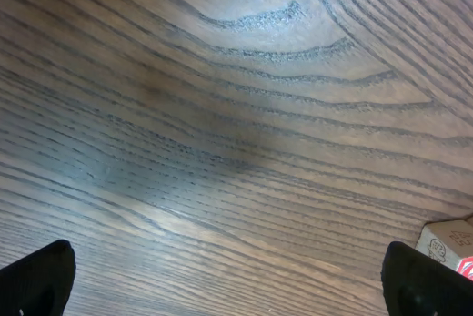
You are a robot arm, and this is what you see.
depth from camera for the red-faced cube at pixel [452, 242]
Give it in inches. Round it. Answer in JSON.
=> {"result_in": 7}
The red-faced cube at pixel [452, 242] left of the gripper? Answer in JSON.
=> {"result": false}
